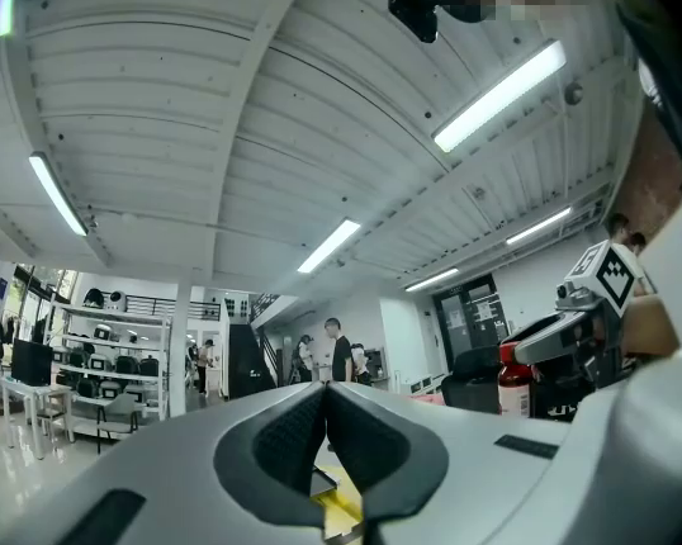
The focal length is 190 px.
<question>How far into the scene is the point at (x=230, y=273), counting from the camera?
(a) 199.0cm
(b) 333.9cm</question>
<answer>b</answer>
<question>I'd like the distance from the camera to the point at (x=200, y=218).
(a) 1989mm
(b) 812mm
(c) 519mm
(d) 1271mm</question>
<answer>a</answer>
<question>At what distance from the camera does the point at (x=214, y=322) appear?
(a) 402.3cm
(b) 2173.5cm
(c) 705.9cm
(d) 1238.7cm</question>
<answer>c</answer>
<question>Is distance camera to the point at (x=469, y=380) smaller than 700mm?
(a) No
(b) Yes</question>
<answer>a</answer>
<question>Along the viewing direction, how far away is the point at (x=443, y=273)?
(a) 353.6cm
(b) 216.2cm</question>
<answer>a</answer>
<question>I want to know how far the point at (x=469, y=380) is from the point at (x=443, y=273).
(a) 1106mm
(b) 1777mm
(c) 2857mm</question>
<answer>c</answer>
